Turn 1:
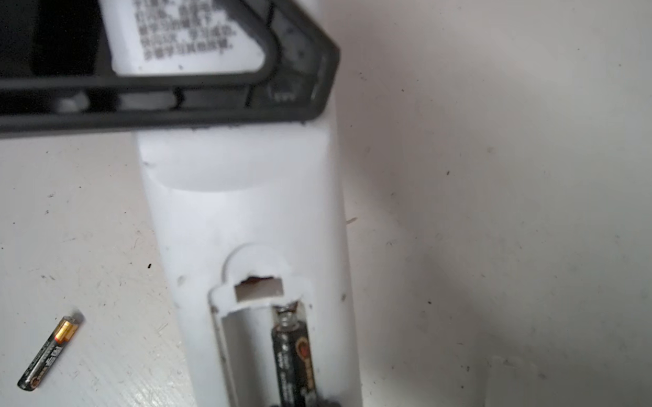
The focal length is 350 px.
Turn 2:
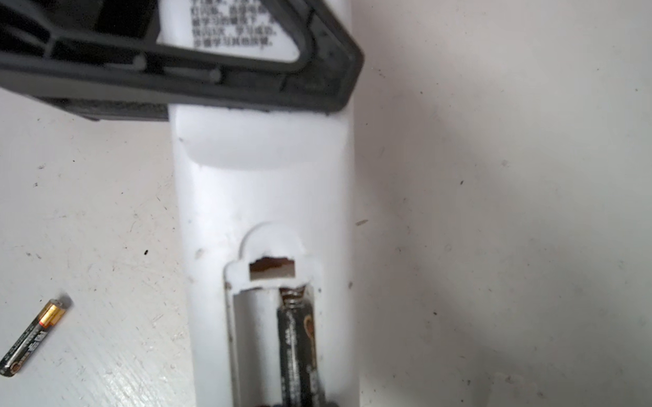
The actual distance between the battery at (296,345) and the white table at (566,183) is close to 23.3 centimetres.
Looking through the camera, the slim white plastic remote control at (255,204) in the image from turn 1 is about 8.2 centimetres away.
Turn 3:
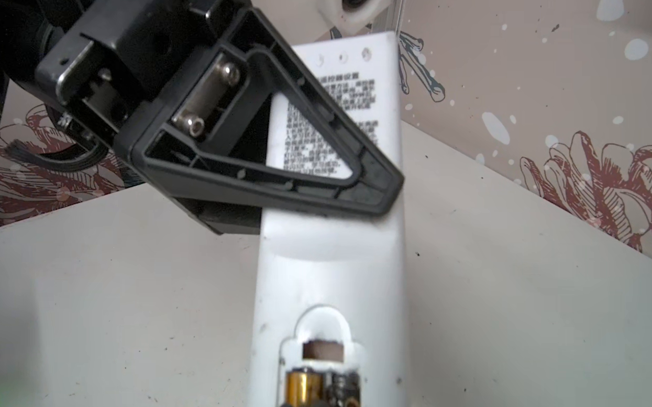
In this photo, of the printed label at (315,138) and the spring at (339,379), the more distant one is the printed label.
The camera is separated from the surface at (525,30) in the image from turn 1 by 28.4 centimetres.
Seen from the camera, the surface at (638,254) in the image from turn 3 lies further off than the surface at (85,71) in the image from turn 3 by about 38.8 centimetres.
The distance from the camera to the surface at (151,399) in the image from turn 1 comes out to 20.0 centimetres.
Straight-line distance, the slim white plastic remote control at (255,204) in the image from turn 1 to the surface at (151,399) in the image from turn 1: 18.3 centimetres.
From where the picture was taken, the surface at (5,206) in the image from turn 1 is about 23.8 centimetres away.
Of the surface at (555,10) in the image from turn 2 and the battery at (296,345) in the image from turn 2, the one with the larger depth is the surface at (555,10) in the image from turn 2.
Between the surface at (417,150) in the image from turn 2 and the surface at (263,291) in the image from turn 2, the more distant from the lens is the surface at (417,150) in the image from turn 2.
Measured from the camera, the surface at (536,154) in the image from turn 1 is 25.1 centimetres away.
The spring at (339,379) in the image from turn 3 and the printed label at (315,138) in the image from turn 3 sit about 7.2 centimetres from each other.
